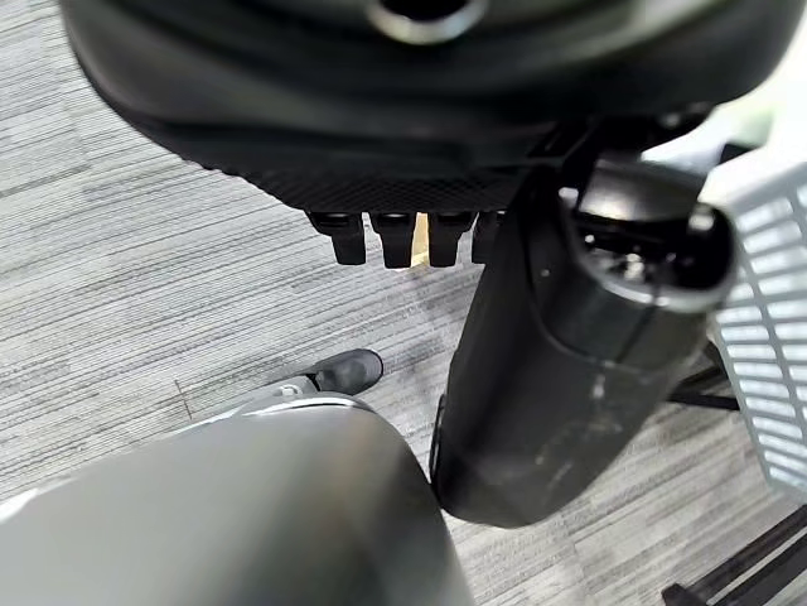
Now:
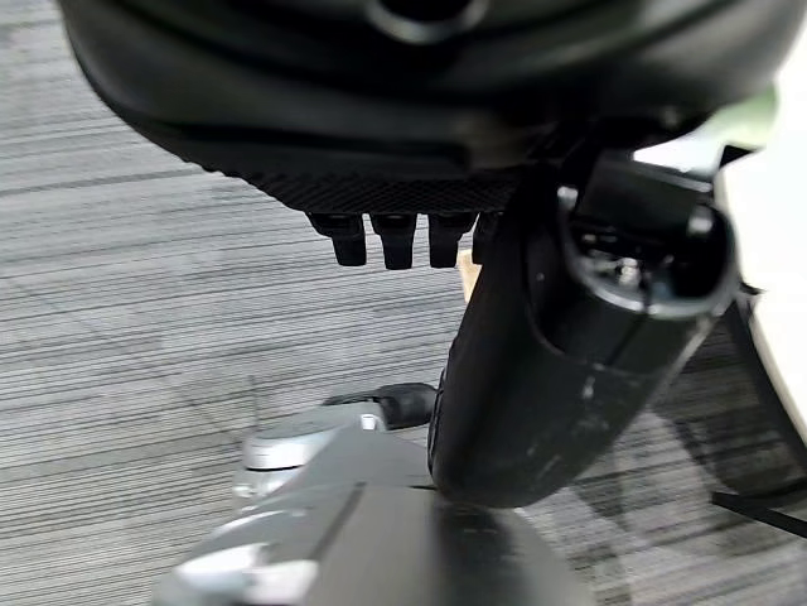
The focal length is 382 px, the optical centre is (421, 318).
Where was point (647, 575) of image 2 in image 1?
[601, 476]
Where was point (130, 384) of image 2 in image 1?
[46, 417]
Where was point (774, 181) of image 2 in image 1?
hidden
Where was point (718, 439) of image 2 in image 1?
hidden
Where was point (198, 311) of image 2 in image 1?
[101, 325]
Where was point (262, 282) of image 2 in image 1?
[165, 281]
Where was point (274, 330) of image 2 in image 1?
[190, 328]
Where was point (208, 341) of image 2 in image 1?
[120, 355]
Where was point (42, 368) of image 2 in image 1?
out of view
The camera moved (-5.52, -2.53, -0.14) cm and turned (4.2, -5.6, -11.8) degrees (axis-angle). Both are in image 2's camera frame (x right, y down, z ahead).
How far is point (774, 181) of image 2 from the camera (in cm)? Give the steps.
In image 1: hidden, so can't triangulate
Depth ~ 29.4 cm
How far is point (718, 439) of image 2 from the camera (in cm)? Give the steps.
In image 1: hidden, so can't triangulate
Depth ~ 65.2 cm
